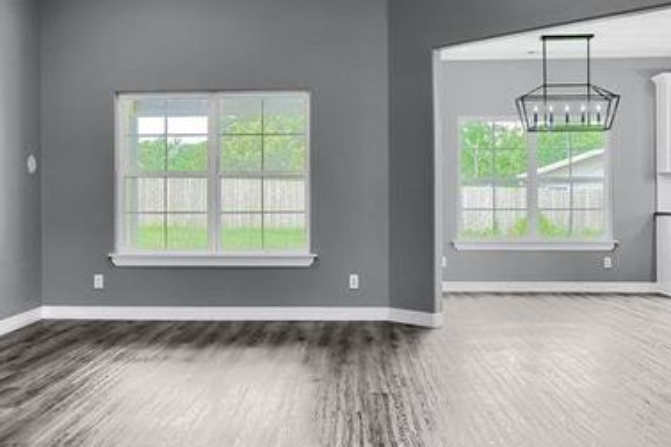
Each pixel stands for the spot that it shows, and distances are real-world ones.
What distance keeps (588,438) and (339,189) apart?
347 cm

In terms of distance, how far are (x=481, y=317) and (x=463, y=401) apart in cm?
308

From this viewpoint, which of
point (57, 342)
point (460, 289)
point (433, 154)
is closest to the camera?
point (57, 342)

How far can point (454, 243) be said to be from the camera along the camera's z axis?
909 centimetres

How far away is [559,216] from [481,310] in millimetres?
2502

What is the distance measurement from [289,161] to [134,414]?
3.35 m

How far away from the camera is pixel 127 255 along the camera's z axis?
622cm

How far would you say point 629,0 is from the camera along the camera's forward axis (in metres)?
4.87

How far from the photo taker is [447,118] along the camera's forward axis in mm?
9233

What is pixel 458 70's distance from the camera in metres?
9.16

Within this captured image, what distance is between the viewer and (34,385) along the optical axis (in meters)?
3.87

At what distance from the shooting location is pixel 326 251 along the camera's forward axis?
6.27 m

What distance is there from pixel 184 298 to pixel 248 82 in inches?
76.5

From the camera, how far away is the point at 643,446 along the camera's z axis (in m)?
3.07

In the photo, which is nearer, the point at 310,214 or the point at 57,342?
the point at 57,342

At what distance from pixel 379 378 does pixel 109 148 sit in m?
3.34

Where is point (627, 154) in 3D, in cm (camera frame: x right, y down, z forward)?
(350, -86, 909)

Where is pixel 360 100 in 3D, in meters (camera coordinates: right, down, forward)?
(0.20, -1.06, 6.23)

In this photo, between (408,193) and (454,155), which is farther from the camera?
(454,155)

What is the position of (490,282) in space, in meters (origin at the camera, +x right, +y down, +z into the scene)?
(1.85, 0.70, 9.07)

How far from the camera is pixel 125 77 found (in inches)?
244

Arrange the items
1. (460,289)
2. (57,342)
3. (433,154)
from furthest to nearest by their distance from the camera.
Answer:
(460,289) → (433,154) → (57,342)
